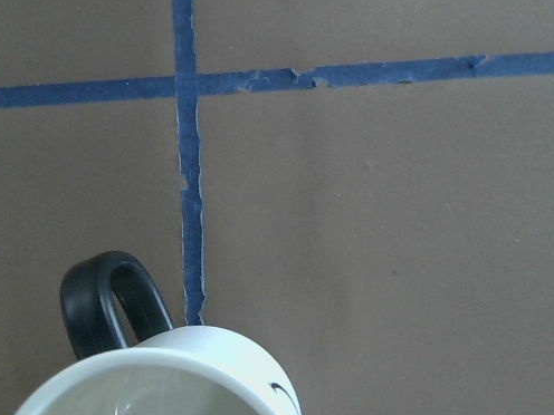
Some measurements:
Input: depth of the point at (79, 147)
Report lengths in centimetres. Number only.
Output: 23.7
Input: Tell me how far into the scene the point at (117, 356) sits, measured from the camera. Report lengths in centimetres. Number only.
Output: 14.7
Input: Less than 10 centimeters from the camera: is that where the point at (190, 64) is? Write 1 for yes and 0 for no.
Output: 0
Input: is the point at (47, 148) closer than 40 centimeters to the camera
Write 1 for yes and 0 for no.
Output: 1
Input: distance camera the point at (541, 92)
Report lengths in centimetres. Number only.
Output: 23.2
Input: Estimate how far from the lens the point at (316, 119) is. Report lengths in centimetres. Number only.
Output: 23.5
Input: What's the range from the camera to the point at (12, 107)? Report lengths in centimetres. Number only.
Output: 24.0
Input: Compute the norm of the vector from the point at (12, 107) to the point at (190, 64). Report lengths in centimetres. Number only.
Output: 8.5
